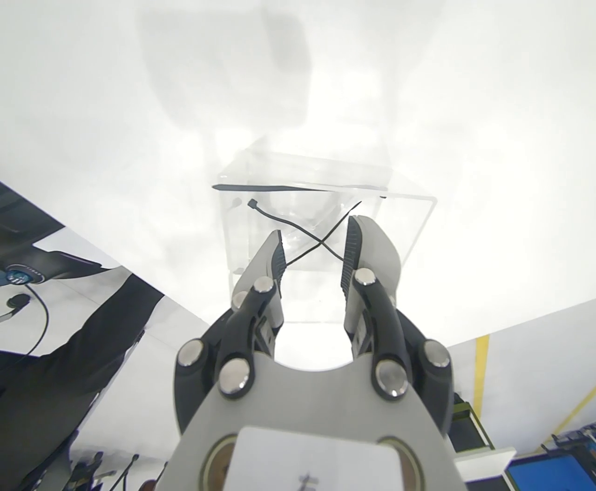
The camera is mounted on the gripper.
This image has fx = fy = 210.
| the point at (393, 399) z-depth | 5 centimeters |
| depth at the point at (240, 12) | 8 centimeters |
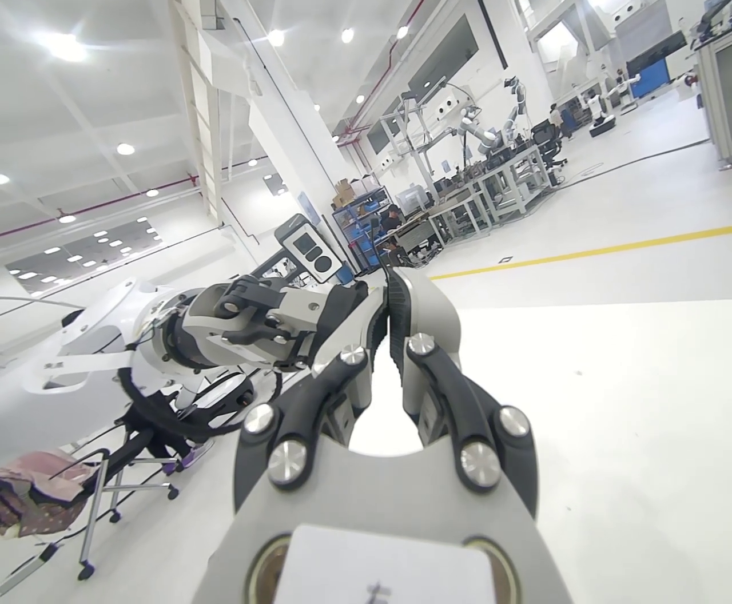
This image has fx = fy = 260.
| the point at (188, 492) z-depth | 178 centimeters |
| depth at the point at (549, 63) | 555 centimeters |
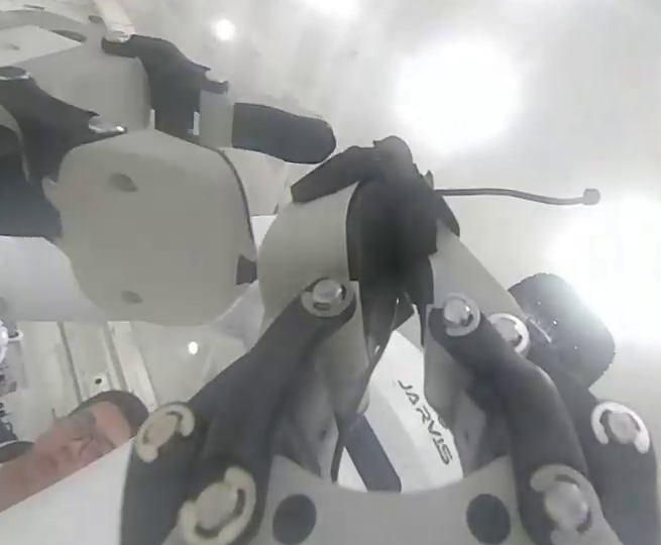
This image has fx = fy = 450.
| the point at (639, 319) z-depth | 439 centimeters |
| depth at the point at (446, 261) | 11 centimeters |
